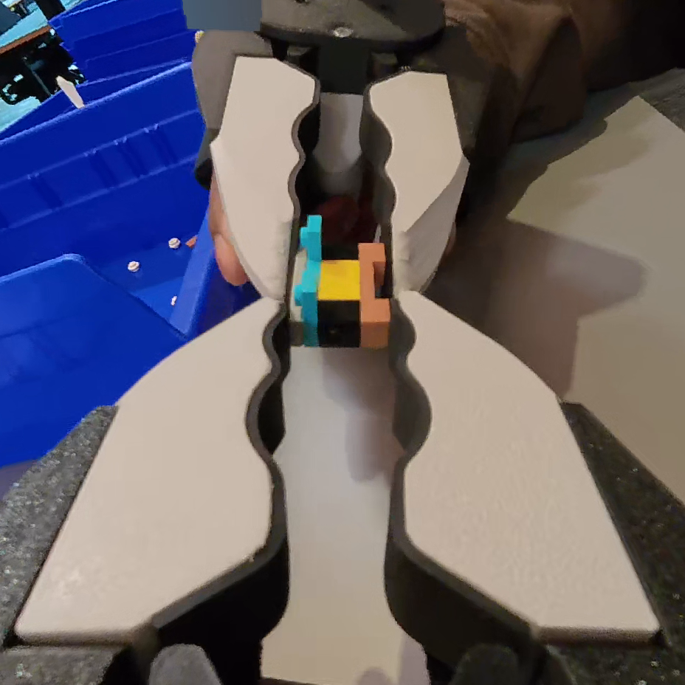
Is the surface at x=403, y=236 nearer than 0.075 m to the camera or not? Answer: No.
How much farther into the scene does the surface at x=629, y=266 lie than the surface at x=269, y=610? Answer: From the camera, the surface at x=629, y=266 is more distant than the surface at x=269, y=610 by 0.177 m.
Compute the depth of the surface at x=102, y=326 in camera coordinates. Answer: Along the camera's viewing axis, the surface at x=102, y=326 is 0.229 m out.
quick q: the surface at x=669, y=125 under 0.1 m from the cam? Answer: No.
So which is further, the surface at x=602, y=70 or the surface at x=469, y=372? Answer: Between the surface at x=602, y=70 and the surface at x=469, y=372, the more distant from the lens is the surface at x=602, y=70.
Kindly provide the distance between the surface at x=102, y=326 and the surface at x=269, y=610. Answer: The segment joining the surface at x=102, y=326 and the surface at x=269, y=610 has a length of 0.179 m.
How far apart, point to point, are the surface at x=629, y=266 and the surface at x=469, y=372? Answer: A straight line from the surface at x=629, y=266 to the surface at x=469, y=372 would be 0.185 m long.
